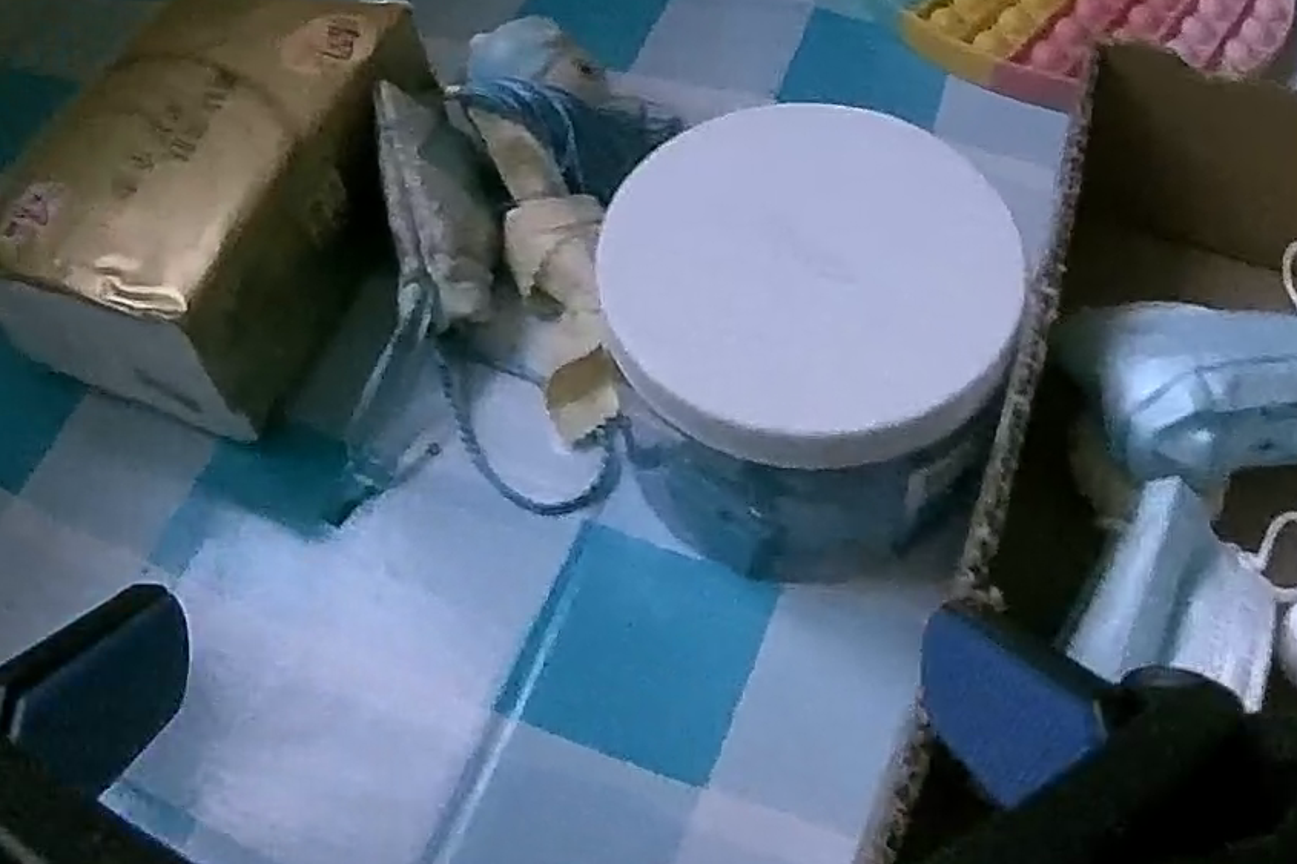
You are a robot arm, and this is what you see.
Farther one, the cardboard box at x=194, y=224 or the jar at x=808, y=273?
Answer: cardboard box
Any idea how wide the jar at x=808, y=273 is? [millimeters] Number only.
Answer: 88
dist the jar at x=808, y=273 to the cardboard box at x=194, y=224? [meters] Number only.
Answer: 0.157
